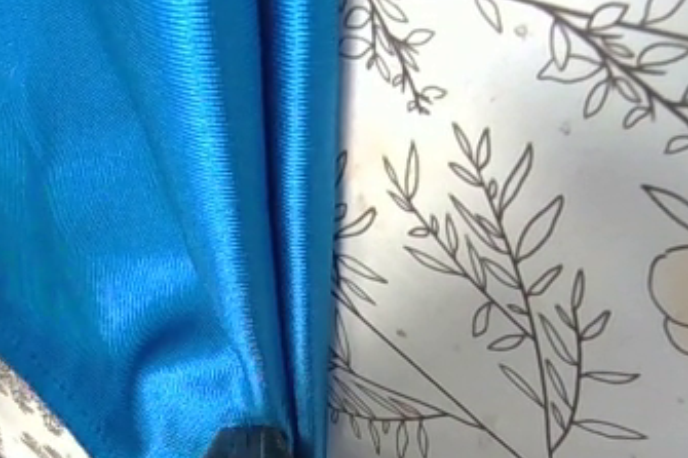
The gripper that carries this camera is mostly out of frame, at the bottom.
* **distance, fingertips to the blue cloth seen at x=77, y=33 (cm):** 7.6
